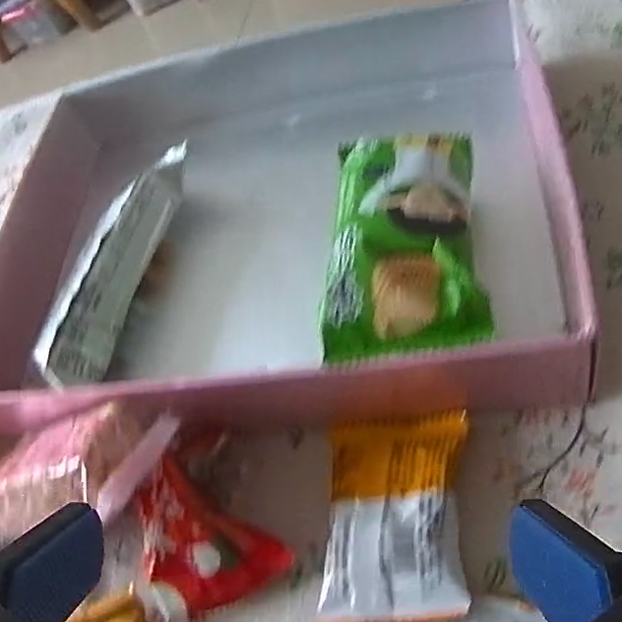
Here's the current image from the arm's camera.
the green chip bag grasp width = 4.4 centimeters.
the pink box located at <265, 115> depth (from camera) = 35.2 centimeters.
